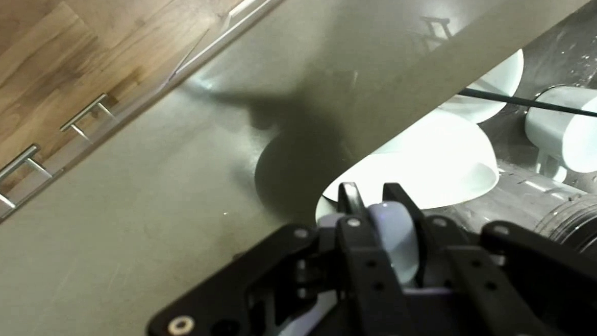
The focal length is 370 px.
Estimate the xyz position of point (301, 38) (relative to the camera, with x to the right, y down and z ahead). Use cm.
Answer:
(0.1, -6.3, 18.3)

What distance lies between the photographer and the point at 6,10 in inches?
37.29

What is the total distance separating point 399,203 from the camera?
0.142 meters

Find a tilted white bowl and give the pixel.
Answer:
(421, 167)

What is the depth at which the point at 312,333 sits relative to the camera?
0.275ft

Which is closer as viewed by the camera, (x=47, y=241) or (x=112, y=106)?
(x=47, y=241)

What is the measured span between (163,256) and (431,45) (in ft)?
0.626

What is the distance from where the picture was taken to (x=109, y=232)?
0.211 metres

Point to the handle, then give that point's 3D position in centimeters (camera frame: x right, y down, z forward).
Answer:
(395, 239), at (3.3, 2.5, 12.8)

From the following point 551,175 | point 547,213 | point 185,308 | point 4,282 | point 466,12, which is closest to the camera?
point 185,308

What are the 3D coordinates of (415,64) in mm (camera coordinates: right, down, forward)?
(61, -55, 196)

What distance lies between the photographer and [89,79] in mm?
1048

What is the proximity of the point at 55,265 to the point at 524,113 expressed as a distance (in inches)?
18.82

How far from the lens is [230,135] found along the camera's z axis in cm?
19.8

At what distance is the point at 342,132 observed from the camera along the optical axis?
0.206 metres

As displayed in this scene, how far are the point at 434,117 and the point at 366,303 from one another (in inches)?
9.08

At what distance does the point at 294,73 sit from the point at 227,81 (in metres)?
0.034

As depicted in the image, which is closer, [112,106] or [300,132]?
[300,132]

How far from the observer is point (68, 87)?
3.439 feet
